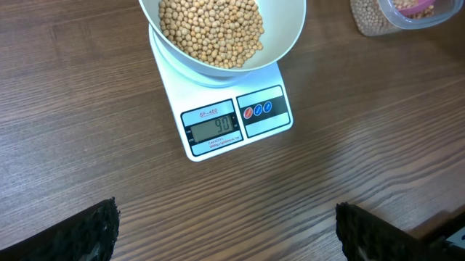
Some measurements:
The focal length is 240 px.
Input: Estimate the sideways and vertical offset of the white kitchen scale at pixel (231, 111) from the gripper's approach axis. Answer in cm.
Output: left by 0.2, then down by 3.6
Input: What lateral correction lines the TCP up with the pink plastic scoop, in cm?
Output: right by 27.6
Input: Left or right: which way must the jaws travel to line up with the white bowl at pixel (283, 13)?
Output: right
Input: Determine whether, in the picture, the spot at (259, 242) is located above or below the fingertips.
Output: below
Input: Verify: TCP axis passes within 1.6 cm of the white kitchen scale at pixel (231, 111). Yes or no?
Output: no
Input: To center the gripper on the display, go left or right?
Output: left
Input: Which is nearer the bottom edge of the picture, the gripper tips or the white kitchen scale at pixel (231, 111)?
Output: the gripper tips
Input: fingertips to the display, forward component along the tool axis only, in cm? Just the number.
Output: 19.3
